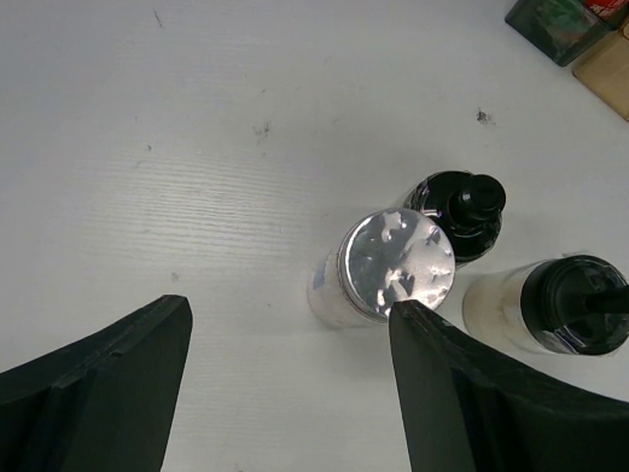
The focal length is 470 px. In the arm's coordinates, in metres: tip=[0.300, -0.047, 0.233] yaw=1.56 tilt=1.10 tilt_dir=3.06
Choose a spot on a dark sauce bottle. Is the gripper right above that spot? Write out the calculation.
Dark sauce bottle: pixel (464, 203)
Where the gripper would land: (259, 336)
Error right in the picture ≈ 0.101 m
Error up in the picture ≈ 0.065 m
Picture right, in the arm's axes = (cos(yaw), sin(yaw)) = (cos(1.56), sin(1.56)) = (0.011, 1.000)
Picture up, in the arm's axes = (-sin(yaw), cos(yaw)) = (-1.000, 0.011)
Move = error right × picture right + error up × picture up = 0.101 × (0.011, 1.000) + 0.065 × (-1.000, 0.011) = (-0.064, 0.102) m
Goal = tip + move = (0.300, -0.047) + (-0.064, 0.102) = (0.236, 0.055) m
Distance to move = √((-0.064)² + 0.102²) = 0.120 m
Lined up (within 0.02 m)? 0.120 ≥ 0.02, so no
